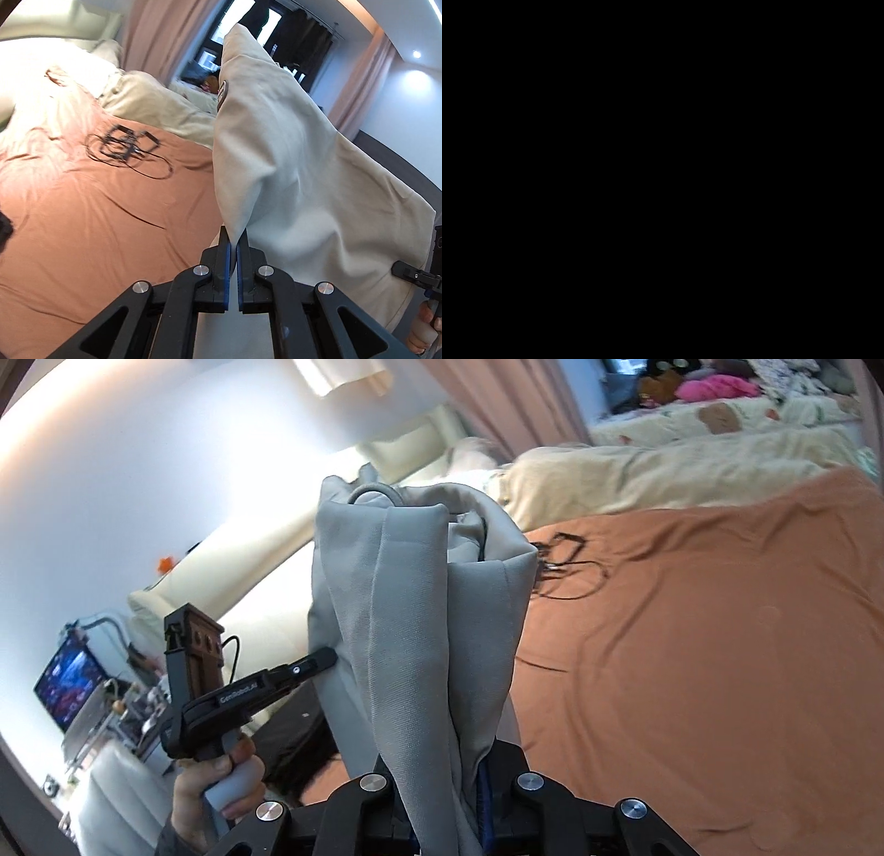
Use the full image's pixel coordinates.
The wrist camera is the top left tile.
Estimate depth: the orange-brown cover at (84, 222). 39.1 cm
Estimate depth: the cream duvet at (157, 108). 98.0 cm
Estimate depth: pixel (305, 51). 161.4 cm
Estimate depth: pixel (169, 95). 104.5 cm
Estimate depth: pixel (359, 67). 140.4 cm
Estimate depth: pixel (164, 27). 111.6 cm
